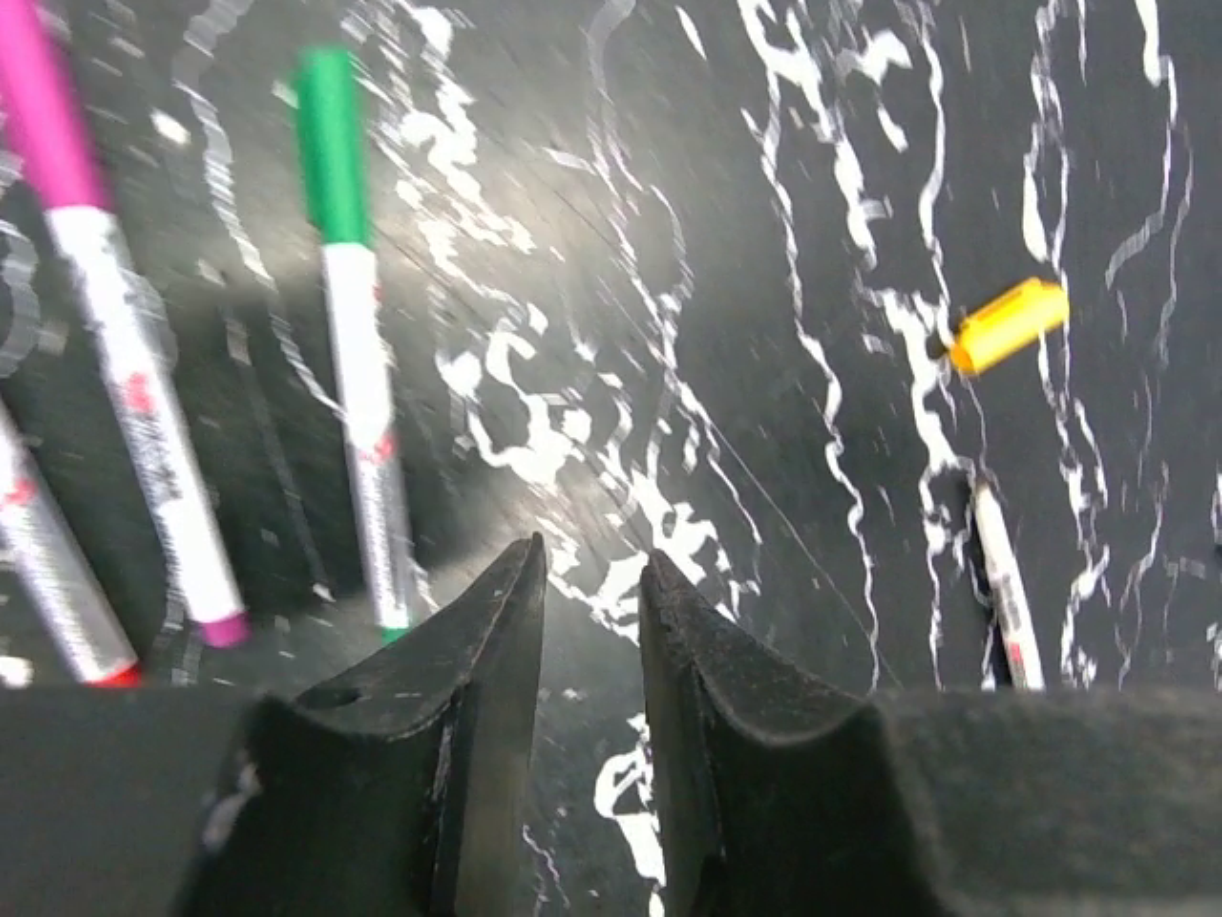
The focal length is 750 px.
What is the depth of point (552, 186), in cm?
19.1
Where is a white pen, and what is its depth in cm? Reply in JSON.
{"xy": [1012, 610], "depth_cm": 26.4}
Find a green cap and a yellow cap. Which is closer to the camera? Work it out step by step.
Green cap: at (329, 132), depth ~ 16.4 cm
Yellow cap: at (1033, 306), depth ~ 24.1 cm
Compare the depths: 16.4 < 24.1
Closer to the camera: green cap
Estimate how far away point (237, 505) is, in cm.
18.0
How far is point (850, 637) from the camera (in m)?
0.252
